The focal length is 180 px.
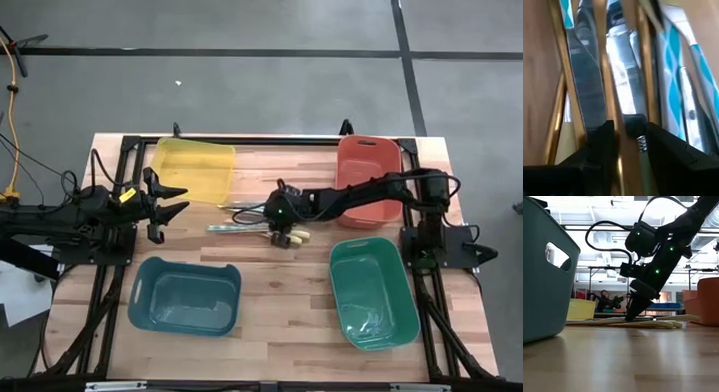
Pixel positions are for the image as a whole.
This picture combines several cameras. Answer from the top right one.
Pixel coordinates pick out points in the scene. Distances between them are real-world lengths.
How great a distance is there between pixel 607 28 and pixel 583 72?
0.04 metres

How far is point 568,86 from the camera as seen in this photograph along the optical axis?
113mm

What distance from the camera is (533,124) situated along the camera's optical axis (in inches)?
4.49

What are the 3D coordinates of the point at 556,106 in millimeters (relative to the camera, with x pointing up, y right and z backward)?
(-6, -41, -111)

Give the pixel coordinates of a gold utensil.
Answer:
(603, 64)

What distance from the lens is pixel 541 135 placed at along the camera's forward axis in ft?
0.37

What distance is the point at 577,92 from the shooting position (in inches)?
4.43

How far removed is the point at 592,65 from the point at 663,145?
2.73 inches

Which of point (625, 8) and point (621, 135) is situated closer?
point (621, 135)

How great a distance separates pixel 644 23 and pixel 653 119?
0.07 metres

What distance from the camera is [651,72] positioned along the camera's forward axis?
0.12 m

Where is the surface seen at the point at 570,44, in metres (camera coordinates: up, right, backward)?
(0.036, -0.034, -0.118)

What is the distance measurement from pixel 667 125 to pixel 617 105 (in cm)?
3.3

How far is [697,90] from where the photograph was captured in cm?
12.0

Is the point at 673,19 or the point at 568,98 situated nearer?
the point at 568,98

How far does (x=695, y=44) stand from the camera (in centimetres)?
13.1

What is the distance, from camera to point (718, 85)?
136 millimetres
